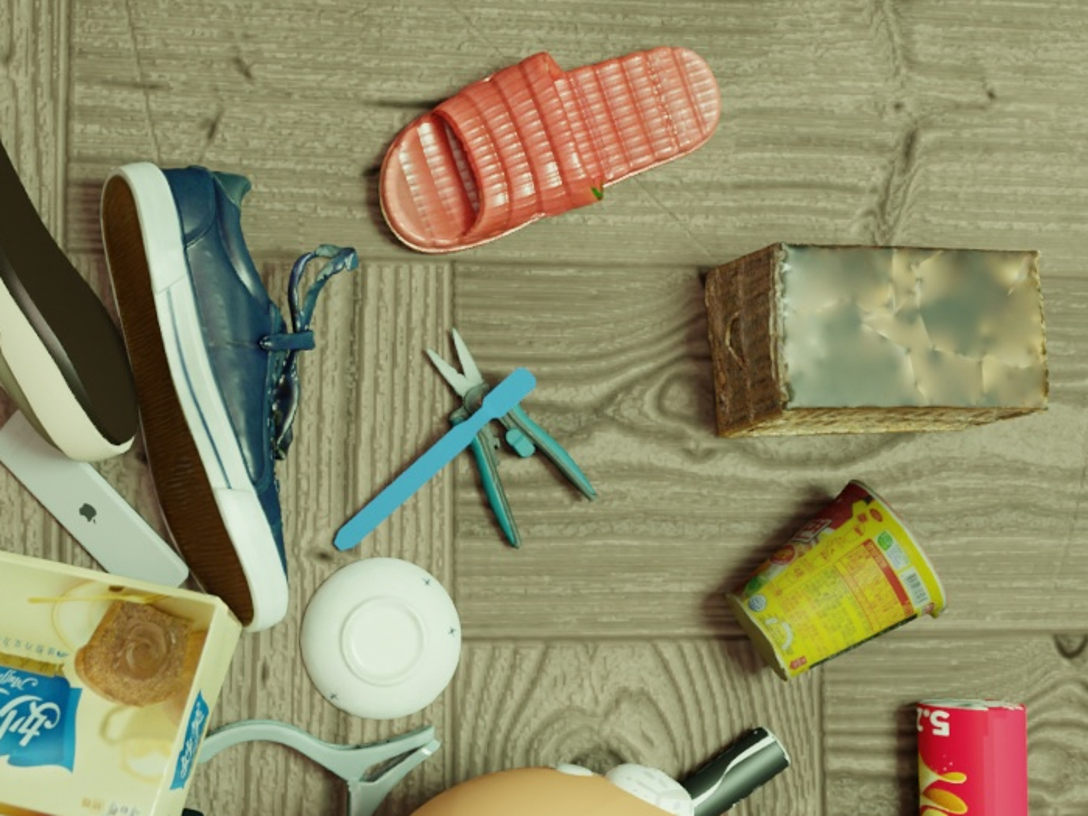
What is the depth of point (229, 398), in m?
0.824
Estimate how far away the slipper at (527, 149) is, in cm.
93.1
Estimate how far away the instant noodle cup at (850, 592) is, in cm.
92.1
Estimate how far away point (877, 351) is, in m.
0.866
